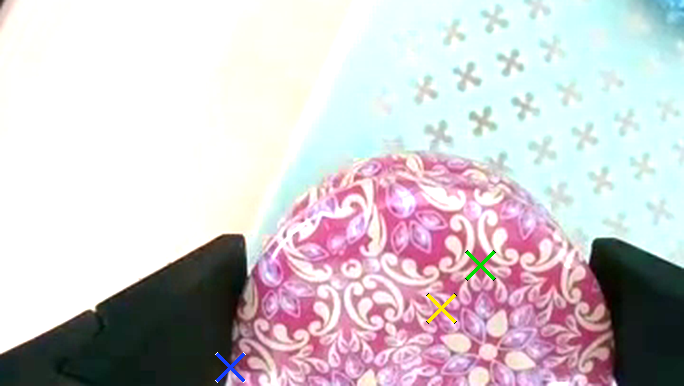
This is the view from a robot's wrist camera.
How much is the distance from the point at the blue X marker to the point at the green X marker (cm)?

~4.2 cm

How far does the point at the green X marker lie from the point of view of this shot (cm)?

~9.5 cm

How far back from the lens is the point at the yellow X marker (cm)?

~9.7 cm

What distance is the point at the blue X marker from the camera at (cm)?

~9.8 cm

